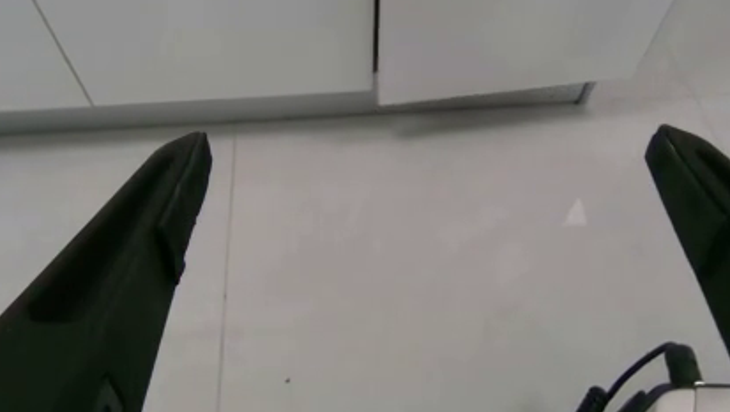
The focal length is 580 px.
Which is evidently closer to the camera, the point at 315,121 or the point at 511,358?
the point at 511,358

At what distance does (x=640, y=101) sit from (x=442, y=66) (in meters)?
0.394

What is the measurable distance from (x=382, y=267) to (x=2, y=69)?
20.66 inches

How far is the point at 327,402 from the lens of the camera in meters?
0.658

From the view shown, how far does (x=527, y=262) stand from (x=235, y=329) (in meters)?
0.378

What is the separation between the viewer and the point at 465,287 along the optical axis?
0.737m

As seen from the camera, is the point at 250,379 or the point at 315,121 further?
the point at 315,121

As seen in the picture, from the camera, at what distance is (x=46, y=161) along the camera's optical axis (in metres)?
0.849

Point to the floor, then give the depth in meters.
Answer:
(395, 266), 0.753 meters

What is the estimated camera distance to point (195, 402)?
660 millimetres

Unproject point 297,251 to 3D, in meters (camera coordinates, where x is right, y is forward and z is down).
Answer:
(-0.087, 0.765, 0.060)

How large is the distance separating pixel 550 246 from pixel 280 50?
1.427 feet

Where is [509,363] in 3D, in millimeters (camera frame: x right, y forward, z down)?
(171, 682, 185)

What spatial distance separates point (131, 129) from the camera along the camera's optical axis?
0.883 meters

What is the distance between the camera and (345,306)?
72.3 cm

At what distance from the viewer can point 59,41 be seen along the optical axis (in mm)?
689

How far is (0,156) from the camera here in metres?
0.856

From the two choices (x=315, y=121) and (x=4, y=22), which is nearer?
(x=4, y=22)
